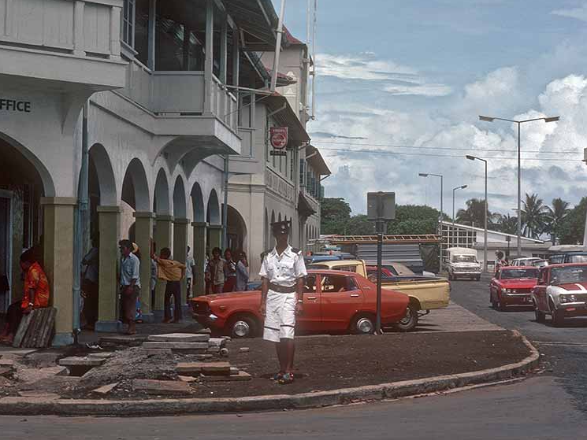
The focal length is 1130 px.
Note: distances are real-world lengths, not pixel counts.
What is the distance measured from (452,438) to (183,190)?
819 inches

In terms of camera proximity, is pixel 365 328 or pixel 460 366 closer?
pixel 460 366

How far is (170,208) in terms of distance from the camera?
91.3ft

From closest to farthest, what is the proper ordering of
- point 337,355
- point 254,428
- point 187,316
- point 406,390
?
point 254,428 → point 406,390 → point 337,355 → point 187,316

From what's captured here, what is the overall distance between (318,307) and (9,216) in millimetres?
7175

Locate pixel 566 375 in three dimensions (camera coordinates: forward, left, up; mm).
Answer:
(15493, -3723, -2114)

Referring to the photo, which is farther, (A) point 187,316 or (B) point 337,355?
(A) point 187,316

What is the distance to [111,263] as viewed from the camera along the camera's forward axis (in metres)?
21.8

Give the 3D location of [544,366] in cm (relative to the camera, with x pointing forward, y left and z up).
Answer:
(1679, -370, -216)

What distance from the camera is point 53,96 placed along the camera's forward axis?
17.9m

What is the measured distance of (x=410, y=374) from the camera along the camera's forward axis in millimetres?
14055

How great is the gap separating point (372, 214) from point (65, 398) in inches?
448

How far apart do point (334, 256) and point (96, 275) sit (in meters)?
17.5

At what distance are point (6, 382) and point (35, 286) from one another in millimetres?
4808

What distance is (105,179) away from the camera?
71.6 ft

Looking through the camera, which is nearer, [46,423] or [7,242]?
[46,423]

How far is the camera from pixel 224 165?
1473 inches

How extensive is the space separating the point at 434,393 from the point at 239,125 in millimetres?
25343

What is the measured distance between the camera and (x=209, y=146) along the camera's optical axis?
2692 centimetres

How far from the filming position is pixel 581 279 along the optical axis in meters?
29.4

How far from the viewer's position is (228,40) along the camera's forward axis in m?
30.3

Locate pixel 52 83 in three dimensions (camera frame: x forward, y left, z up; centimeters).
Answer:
(1728, 371, 211)

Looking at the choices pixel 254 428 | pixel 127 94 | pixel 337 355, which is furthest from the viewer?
pixel 127 94
